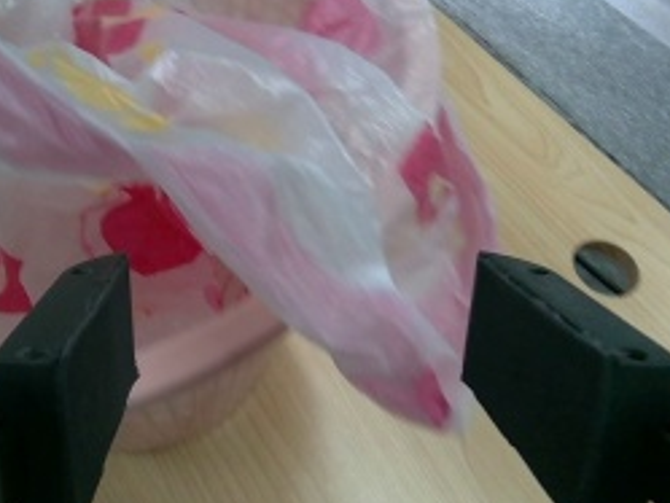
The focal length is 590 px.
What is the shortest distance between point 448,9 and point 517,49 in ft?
0.692

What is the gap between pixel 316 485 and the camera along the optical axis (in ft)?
1.207

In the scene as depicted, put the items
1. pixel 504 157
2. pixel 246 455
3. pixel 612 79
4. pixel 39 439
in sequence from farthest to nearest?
pixel 612 79
pixel 504 157
pixel 246 455
pixel 39 439

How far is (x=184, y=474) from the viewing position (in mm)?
358

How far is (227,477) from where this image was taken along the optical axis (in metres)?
0.362

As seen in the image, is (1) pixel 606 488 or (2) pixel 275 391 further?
(2) pixel 275 391

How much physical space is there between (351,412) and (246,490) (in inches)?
3.37

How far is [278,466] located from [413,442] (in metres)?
0.089

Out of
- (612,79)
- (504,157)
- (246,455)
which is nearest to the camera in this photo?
(246,455)

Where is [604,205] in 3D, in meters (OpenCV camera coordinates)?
(0.215, -0.037, 0.512)

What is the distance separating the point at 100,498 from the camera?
1.127ft

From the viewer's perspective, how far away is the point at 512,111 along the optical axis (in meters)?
0.555

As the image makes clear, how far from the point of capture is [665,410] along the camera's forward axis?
7.4cm

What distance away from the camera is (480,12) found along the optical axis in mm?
1585

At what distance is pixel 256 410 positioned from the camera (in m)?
0.386

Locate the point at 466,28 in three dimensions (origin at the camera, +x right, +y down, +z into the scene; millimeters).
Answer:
(325, -565, 1548)

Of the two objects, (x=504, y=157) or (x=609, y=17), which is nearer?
(x=504, y=157)

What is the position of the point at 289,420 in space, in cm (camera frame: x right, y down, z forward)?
(-3.1, 11.3, 38.6)

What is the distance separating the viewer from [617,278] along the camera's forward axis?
0.483 metres

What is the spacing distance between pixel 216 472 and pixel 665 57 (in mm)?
1612

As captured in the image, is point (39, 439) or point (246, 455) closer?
point (39, 439)

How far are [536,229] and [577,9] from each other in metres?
1.374

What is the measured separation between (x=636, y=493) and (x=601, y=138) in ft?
4.806
